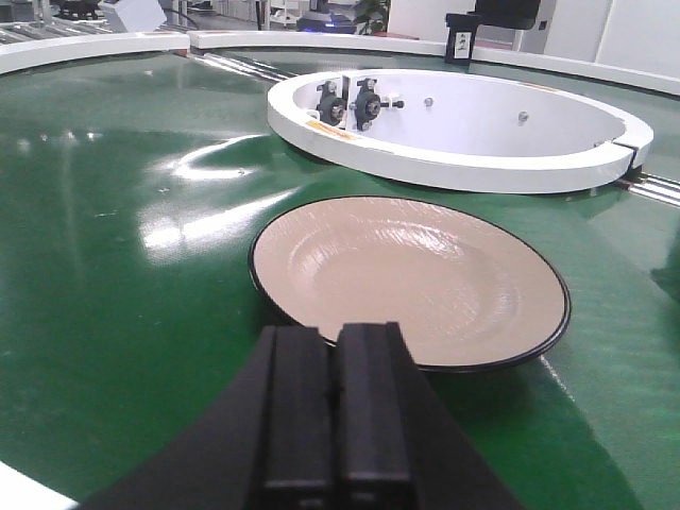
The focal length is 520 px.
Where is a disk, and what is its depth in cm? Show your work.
Position in the image: (410, 277)
Endpoints: (258, 236), (567, 325)
Span in pixels = √((567 - 258)² + (325 - 236)²) = 322 px
Physical span ≈ 22.4 cm
Depth = focal length · physical span / span in pixels = 520 · 22.4 / 322 = 36.2 cm
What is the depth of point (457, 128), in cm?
116.7
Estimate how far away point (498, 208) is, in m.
0.58
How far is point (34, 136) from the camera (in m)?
0.66
